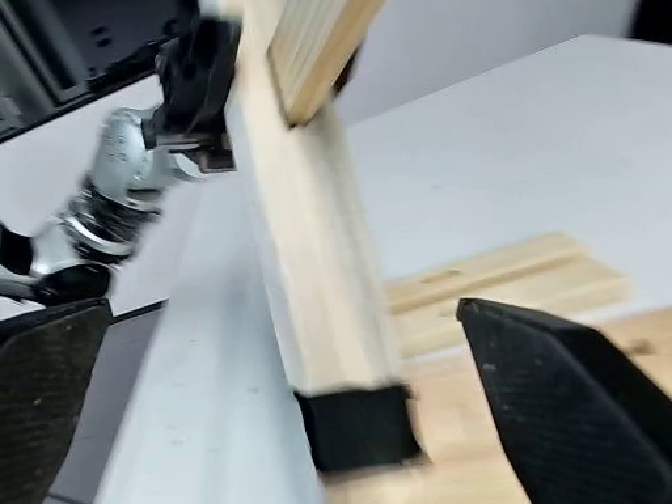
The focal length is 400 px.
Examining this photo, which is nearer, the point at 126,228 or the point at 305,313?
the point at 305,313

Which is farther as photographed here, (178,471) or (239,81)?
(178,471)

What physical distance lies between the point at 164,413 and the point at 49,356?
0.335 m

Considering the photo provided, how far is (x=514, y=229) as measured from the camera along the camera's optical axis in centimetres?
42.1

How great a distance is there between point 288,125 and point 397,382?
0.089 metres

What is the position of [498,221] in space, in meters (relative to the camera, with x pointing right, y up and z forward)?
(0.167, 0.030, 0.439)

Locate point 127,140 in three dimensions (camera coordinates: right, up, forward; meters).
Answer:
(-0.174, 0.093, 0.327)

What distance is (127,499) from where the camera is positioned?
28.8 cm

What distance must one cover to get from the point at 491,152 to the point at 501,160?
29 millimetres

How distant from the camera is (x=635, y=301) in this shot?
31.0 cm

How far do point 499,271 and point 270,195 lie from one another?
0.273 metres

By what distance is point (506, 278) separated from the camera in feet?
1.122

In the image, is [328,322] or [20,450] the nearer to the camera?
[20,450]

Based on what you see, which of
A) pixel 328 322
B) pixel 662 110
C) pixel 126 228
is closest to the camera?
pixel 328 322

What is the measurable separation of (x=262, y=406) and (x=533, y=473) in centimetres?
28.9

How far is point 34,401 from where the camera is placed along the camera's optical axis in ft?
0.206

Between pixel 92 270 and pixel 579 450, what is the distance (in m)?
0.428

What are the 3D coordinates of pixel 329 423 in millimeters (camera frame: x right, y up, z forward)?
(-2, -51, 115)

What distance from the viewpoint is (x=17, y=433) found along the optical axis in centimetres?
5.8

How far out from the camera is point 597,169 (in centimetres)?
45.9

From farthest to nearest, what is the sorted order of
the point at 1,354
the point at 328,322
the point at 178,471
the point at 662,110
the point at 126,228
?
1. the point at 662,110
2. the point at 126,228
3. the point at 178,471
4. the point at 328,322
5. the point at 1,354

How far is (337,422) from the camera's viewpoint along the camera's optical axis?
115 mm

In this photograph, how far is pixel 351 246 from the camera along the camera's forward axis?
0.422 ft
